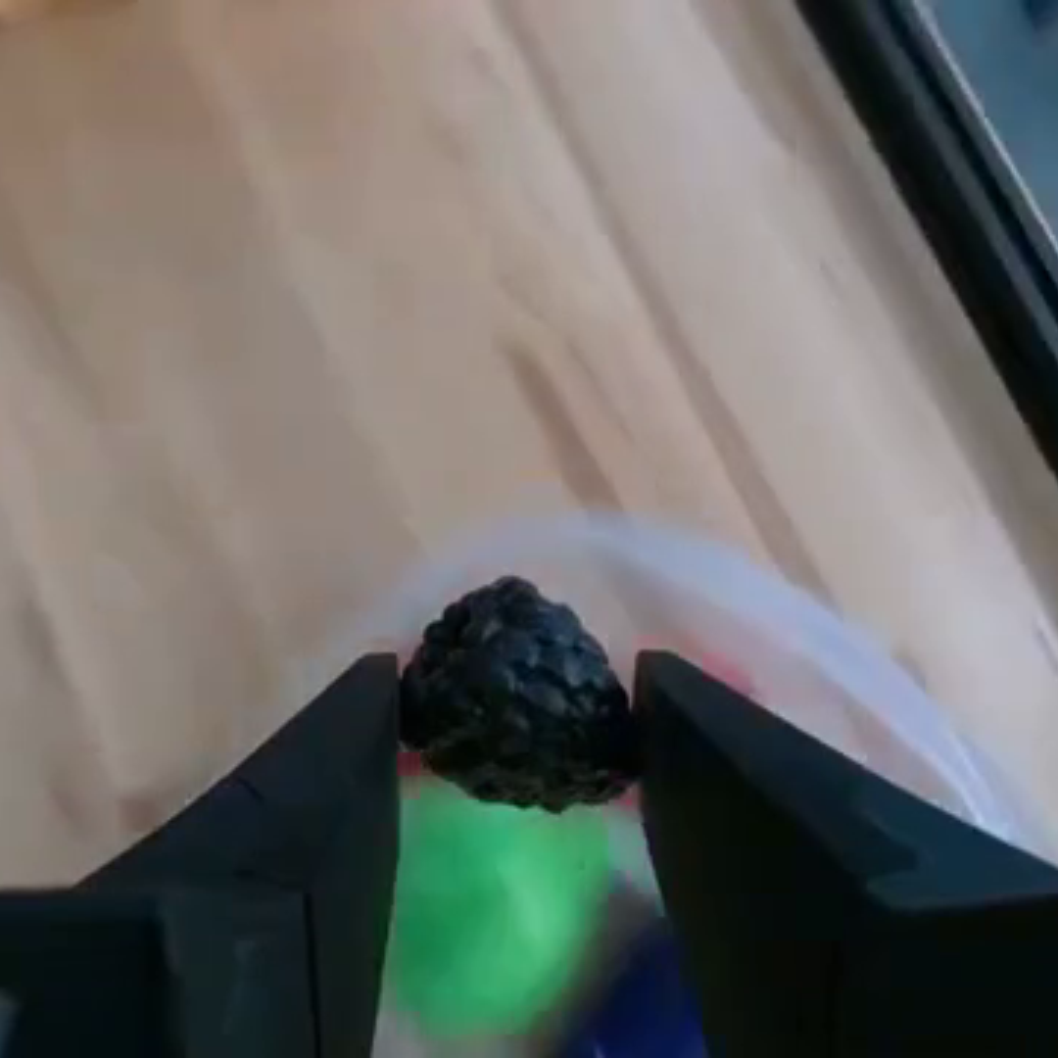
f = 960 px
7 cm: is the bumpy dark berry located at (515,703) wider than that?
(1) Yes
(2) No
(2)

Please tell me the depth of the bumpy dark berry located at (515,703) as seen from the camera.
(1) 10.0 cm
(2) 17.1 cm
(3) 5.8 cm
(1)

